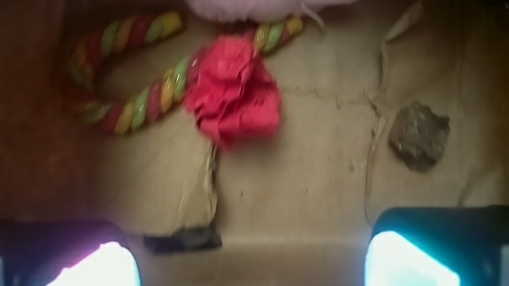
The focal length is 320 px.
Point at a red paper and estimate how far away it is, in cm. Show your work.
Pixel: (232, 99)
Endpoints: (206, 53), (254, 136)
Size in the image = √((254 − 206)² + (136 − 53)²) = 96 px
Physical size ≈ 4.8 cm
Distance from the camera = focal length × physical size ÷ size in the image = 320 × 4.8 ÷ 96 = 16.0 cm
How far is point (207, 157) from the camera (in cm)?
20.1
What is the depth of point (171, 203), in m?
0.205
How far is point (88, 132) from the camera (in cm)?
20.7
